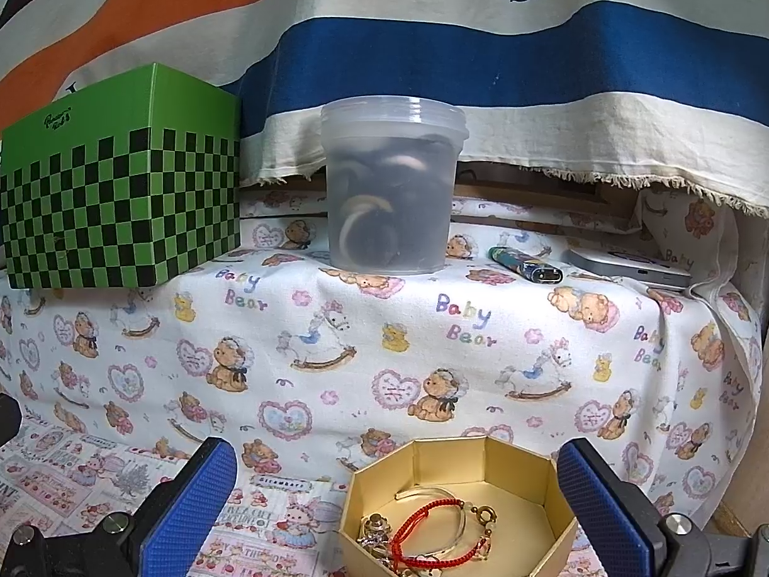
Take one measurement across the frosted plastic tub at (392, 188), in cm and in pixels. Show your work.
Physical size ~ 7.6 cm
Edge pixels: (326, 185), (454, 185)
Size in the image = 454 - 326 = 128 px
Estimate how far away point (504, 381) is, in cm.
22.1
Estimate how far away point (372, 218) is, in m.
0.21
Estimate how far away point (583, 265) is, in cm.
25.5
